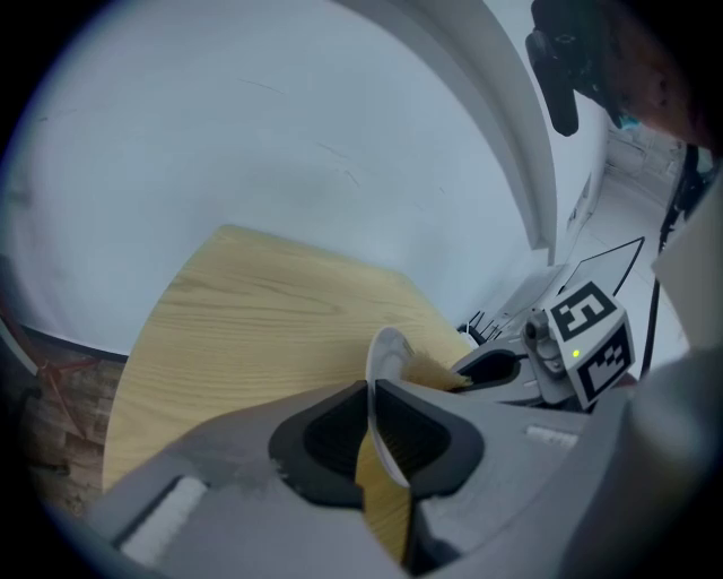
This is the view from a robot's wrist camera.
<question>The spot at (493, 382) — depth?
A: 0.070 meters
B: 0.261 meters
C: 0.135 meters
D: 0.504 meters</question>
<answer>C: 0.135 meters</answer>
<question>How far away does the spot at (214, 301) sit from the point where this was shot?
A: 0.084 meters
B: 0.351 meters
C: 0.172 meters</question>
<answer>C: 0.172 meters</answer>
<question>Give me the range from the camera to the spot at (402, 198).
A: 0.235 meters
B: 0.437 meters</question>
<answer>B: 0.437 meters</answer>
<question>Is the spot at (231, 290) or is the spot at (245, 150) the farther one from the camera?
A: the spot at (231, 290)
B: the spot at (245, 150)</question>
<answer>B: the spot at (245, 150)</answer>
